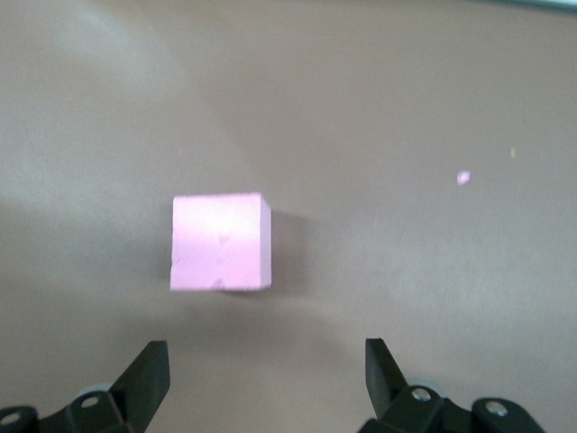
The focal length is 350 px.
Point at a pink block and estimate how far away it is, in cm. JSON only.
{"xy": [221, 232], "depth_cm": 23.0}
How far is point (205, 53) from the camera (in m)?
0.309
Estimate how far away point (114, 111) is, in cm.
30.6
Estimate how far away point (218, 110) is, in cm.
30.1
